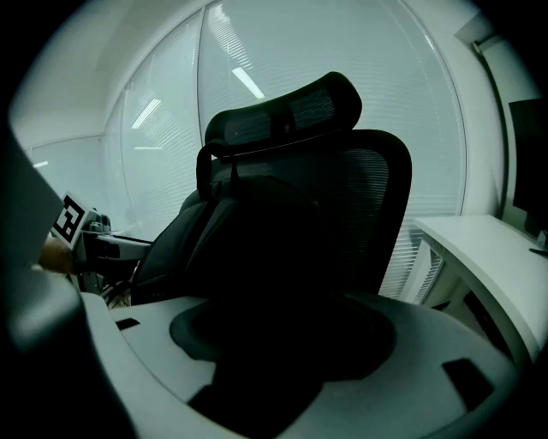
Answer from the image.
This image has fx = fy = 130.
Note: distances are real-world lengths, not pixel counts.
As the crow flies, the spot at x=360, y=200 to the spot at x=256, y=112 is 31cm.
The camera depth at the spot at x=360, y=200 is 22cm.
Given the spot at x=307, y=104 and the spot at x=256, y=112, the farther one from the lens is the spot at x=256, y=112.
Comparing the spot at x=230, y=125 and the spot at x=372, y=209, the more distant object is the spot at x=230, y=125.
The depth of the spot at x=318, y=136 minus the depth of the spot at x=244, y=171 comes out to -9cm.
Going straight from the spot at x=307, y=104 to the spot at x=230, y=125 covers 20cm.
